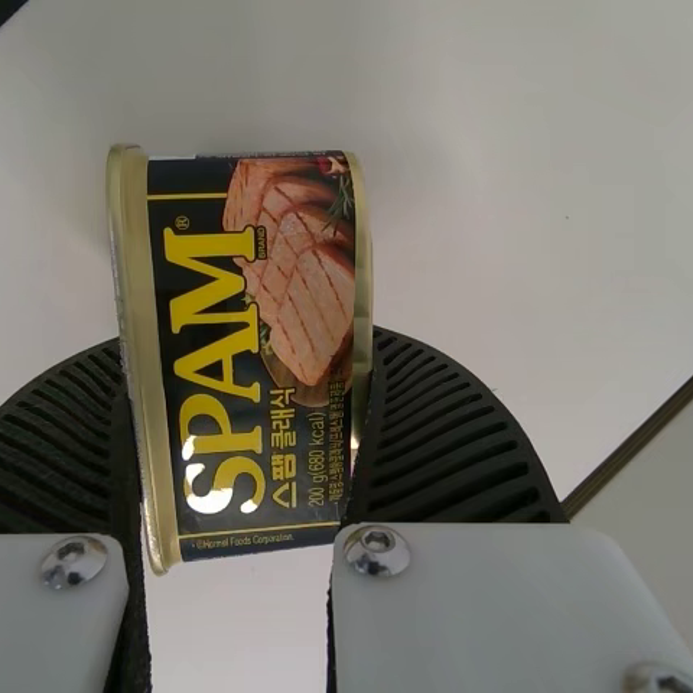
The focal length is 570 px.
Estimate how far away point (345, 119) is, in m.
0.18
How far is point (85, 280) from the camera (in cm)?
16.8
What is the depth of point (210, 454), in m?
0.10
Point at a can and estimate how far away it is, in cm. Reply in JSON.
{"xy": [243, 253], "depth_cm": 9.9}
